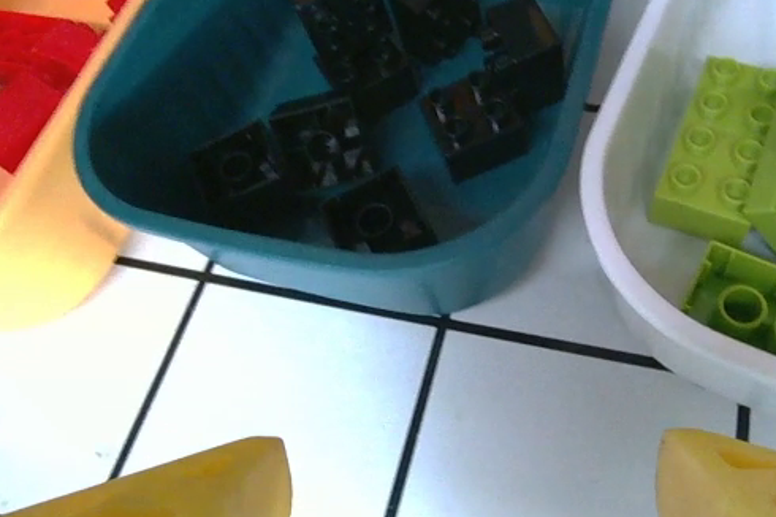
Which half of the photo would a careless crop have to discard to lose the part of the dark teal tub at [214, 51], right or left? Left
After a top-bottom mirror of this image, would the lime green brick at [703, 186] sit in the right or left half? Right
